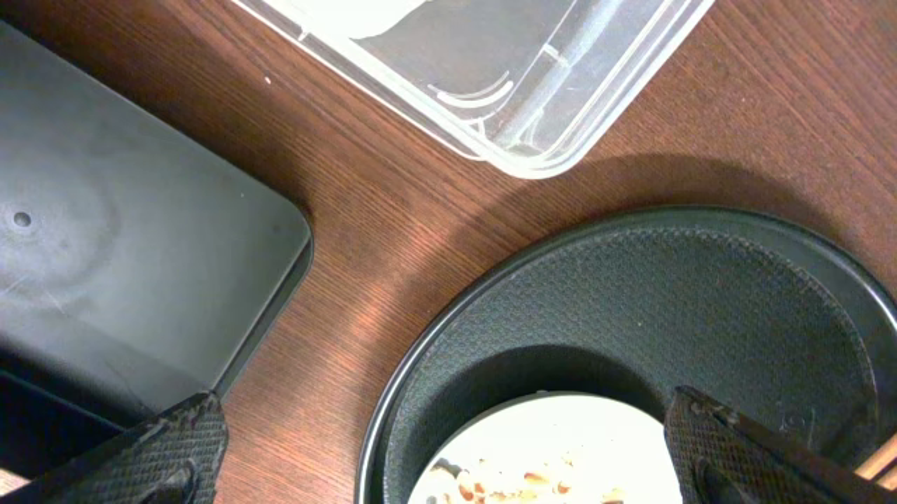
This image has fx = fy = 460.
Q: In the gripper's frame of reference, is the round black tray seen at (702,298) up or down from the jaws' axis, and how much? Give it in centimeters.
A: down by 7 cm
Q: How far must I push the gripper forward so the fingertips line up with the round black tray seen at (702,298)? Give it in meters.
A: 0.16 m
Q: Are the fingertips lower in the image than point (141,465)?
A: no
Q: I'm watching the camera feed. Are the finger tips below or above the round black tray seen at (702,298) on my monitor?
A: below
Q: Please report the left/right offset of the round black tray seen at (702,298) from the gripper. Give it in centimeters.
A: right by 15 cm
